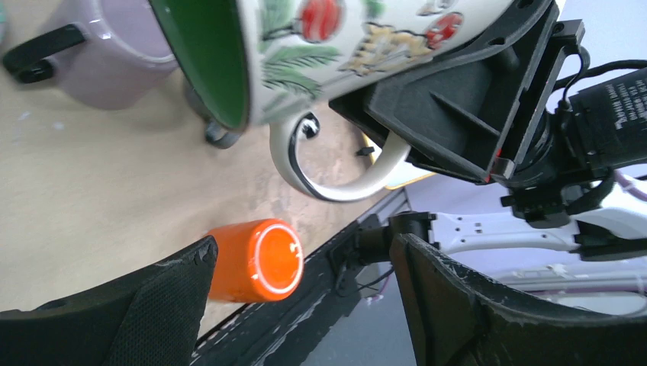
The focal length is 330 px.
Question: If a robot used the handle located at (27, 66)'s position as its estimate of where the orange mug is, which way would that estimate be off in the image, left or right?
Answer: left

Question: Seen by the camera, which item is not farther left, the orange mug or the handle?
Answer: the orange mug

